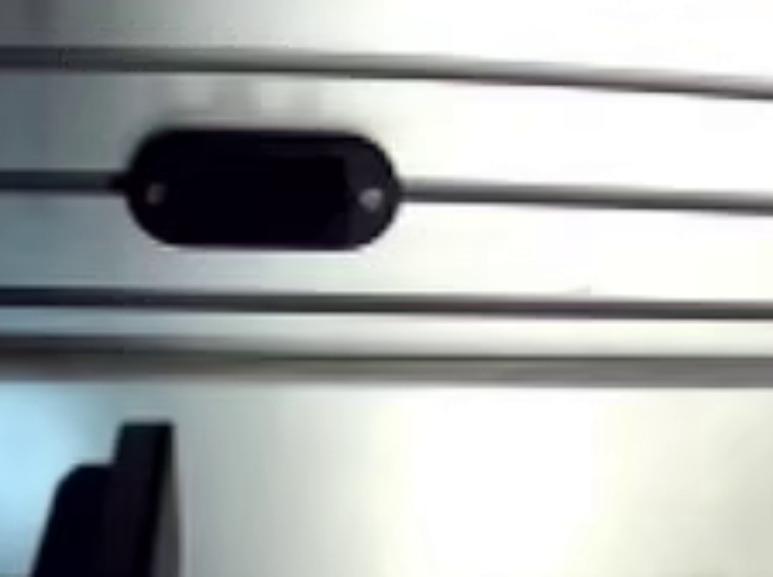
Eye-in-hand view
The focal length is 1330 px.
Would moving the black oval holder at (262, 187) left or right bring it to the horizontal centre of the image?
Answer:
right
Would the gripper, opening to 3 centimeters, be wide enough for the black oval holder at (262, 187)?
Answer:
nope
